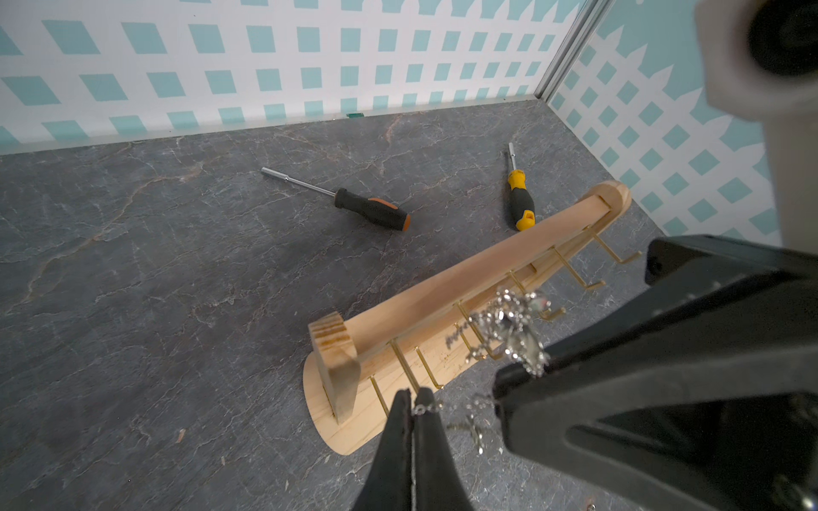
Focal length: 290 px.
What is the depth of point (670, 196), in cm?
54.7
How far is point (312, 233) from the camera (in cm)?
34.7
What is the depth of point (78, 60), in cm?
30.9
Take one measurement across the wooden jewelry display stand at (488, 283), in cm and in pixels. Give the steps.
Actual span ≈ 29.9 cm
Edges: (307, 404), (628, 190)
Span in the image = √((628 - 307)² + (404 - 190)²) = 386 px
